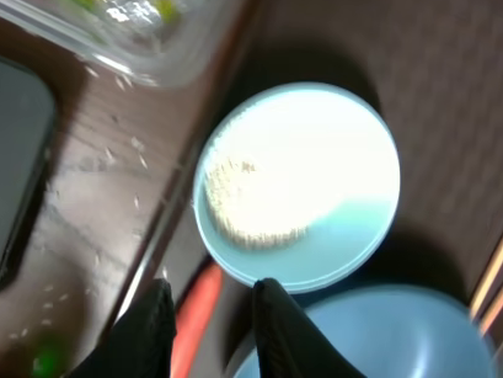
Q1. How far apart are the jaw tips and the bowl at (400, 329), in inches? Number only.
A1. 11.0

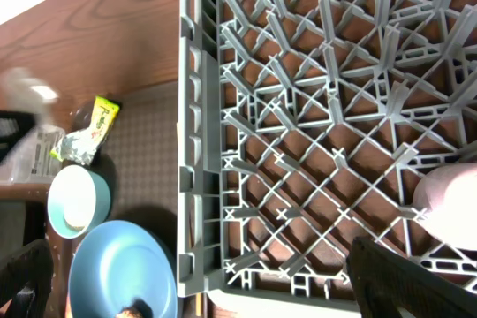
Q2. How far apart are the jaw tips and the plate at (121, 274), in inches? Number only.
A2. 16.2

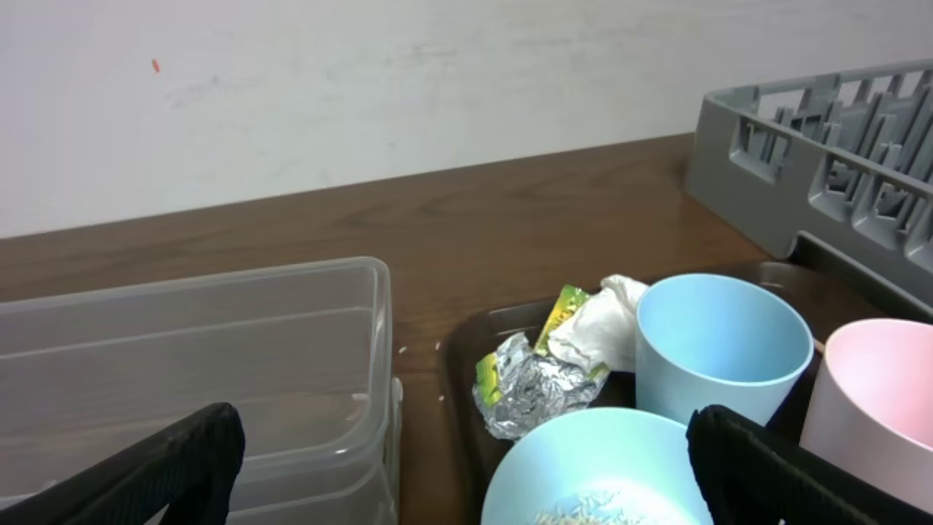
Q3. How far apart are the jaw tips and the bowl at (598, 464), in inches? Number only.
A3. 6.2

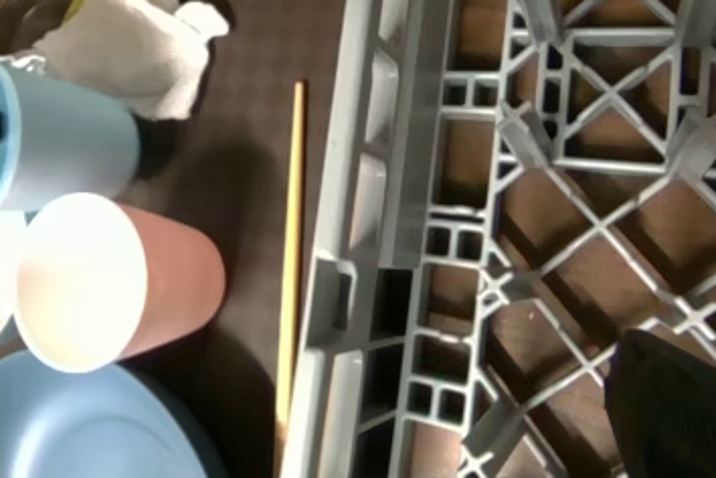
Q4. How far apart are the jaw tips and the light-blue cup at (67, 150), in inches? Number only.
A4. 9.9

